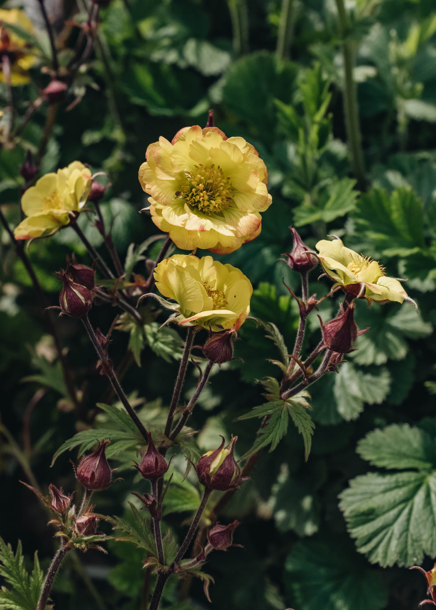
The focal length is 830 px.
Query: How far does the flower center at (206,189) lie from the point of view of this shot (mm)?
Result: Maybe 255 millimetres.
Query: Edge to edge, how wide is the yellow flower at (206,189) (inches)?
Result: 1.6 inches wide.
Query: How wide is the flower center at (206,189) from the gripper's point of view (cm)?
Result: About 1.6 centimetres across.
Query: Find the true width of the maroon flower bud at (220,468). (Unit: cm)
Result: Looks like 1.4 centimetres.
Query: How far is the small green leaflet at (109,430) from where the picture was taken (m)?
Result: The camera is 0.262 metres from the small green leaflet at (109,430).
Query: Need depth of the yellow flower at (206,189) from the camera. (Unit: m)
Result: I'd estimate 0.254 metres.
